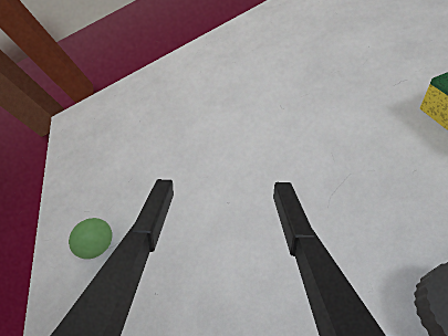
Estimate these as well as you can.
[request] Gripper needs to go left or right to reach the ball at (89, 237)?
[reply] Left
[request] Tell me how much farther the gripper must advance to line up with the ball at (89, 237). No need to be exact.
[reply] 9 centimetres
